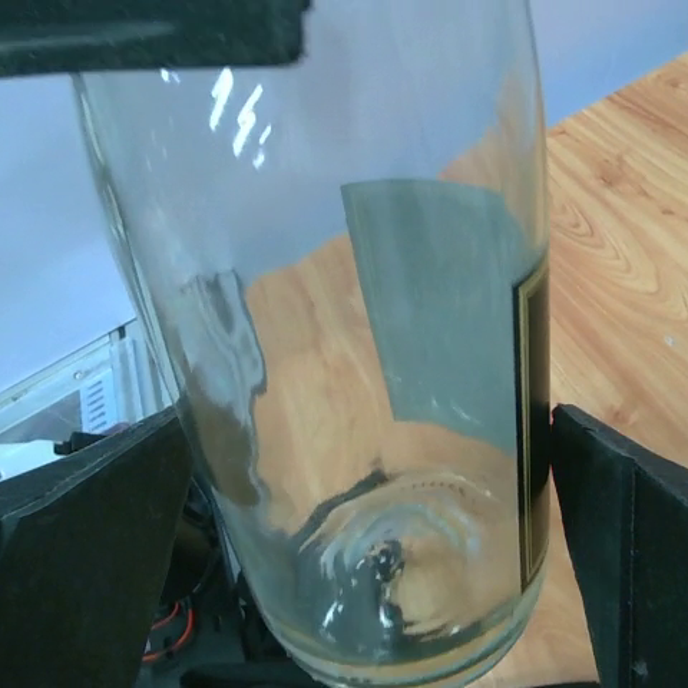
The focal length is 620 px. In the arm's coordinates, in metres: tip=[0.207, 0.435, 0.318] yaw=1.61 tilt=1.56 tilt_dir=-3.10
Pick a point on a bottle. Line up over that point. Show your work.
Bottle: pixel (323, 414)
Going straight down, the gripper lands at: (529, 675)
Error right in the picture ~ 0.001 m
Error up in the picture ~ -0.017 m (as if seen from straight overhead; perspective puts the point's pixel above the landing spot)
Picture right, in the arm's axes = (cos(yaw), sin(yaw)) = (cos(1.61), sin(1.61)) = (-0.039, 0.999)
Picture up, in the arm's axes = (-sin(yaw), cos(yaw)) = (-0.999, -0.039)
Move = error right * picture right + error up * picture up = 0.001 * (-0.039, 0.999) + (-0.017) * (-0.999, -0.039) = (0.017, 0.002) m
Goal = tip + move = (0.207, 0.435) + (0.017, 0.002) = (0.224, 0.437) m
Length of the move = sqrt(0.017**2 + 0.002**2) = 0.017 m
Lined up already (within 0.02 m)? 0.017 < 0.02, so yes
